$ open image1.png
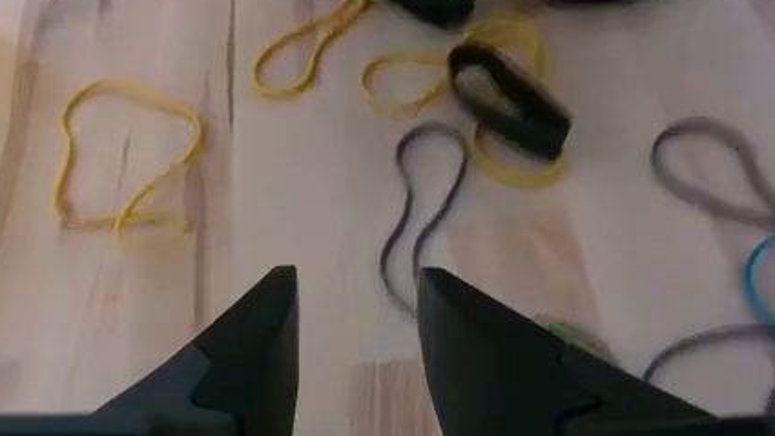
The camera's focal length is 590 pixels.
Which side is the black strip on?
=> right
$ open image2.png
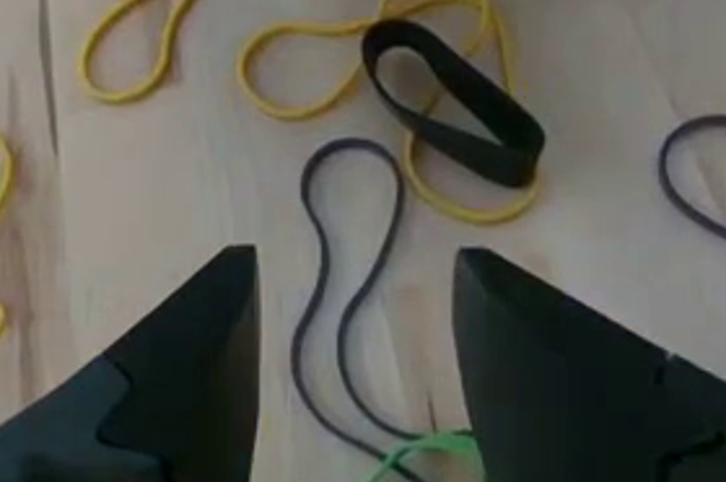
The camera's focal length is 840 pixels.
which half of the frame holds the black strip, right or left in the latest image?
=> right
